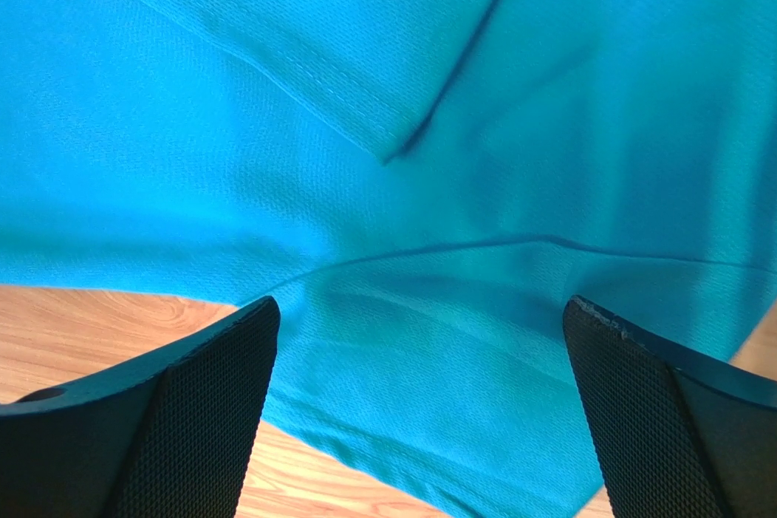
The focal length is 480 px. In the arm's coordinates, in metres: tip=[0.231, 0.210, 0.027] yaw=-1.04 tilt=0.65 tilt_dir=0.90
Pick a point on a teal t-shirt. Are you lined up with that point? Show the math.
Teal t-shirt: pixel (430, 157)
Going straight down, the gripper lands at: (437, 288)
Gap right in the image ≈ -0.001 m
Gap up in the image ≈ 0.045 m
Image right, in the arm's axes = (cos(yaw), sin(yaw)) = (cos(-1.04), sin(-1.04)) = (0.506, -0.862)
Image up, in the arm's axes = (-sin(yaw), cos(yaw)) = (0.862, 0.506)
Move = gap right × image right + gap up × image up = -0.001 × (0.506, -0.862) + 0.045 × (0.862, 0.506) = (0.038, 0.024) m
Target = tip + move = (0.231, 0.210) + (0.038, 0.024) = (0.269, 0.234) m
Distance to move = √(0.038² + 0.024²) = 0.045 m
Lined up (within 0.02 m)? 0.045 ≥ 0.02, so no
